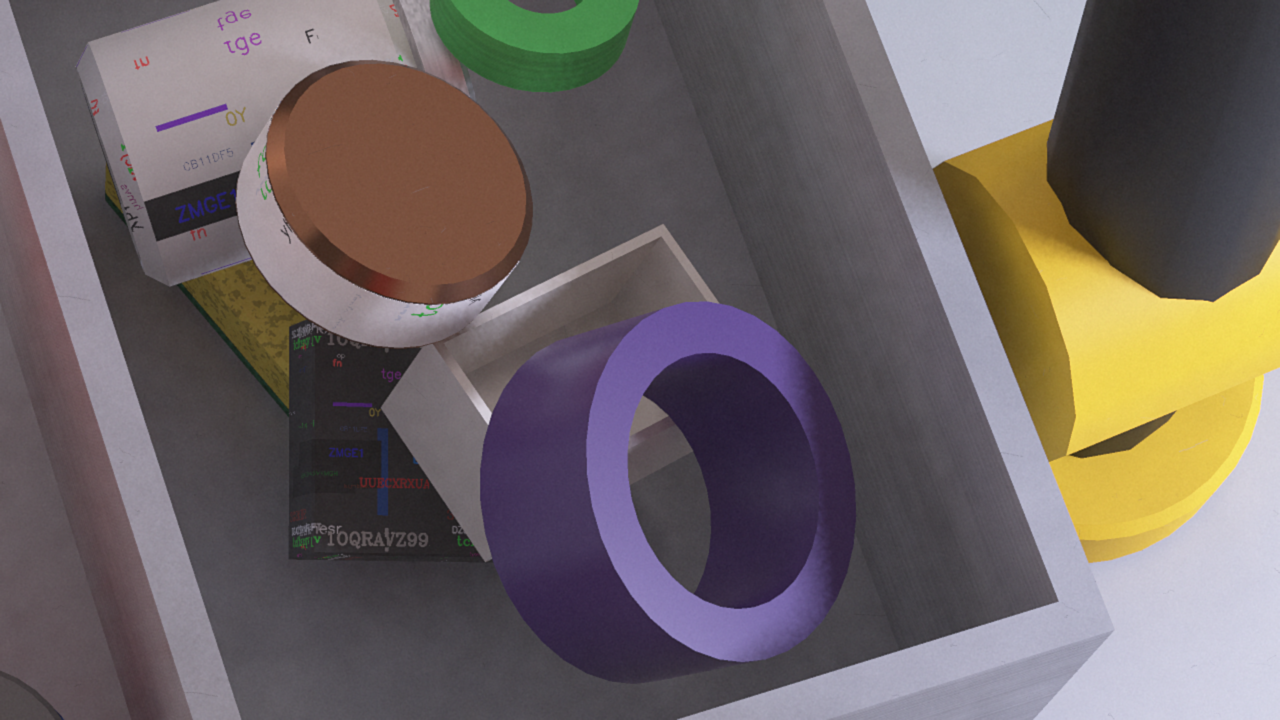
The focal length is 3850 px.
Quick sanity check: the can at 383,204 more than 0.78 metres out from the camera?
Yep.
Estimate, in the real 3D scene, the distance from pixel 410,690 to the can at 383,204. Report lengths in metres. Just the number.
0.19
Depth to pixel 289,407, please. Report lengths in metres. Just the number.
1.24
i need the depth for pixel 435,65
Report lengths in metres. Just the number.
1.19
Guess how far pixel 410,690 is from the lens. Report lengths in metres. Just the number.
1.25
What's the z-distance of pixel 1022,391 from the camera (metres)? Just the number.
1.19
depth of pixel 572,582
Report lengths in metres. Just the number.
1.10
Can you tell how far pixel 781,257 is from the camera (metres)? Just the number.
1.28
